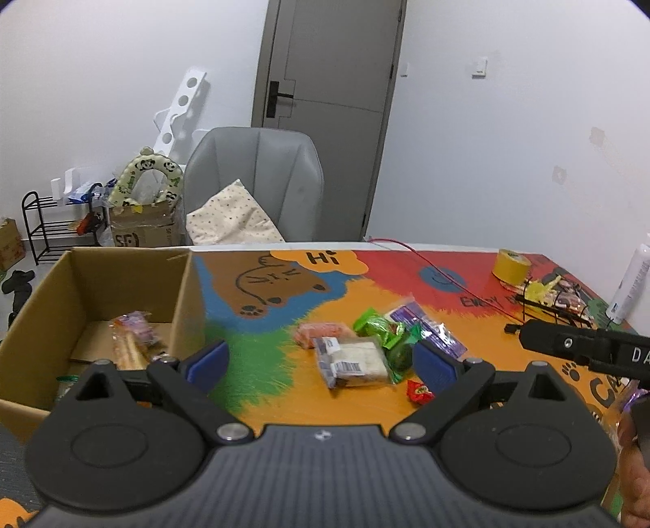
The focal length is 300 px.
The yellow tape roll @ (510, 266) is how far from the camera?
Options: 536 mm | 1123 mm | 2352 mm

536 mm

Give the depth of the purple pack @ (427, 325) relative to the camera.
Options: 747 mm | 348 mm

348 mm

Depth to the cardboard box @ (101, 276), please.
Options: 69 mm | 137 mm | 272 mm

272 mm

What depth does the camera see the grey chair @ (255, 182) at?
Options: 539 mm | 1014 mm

1014 mm

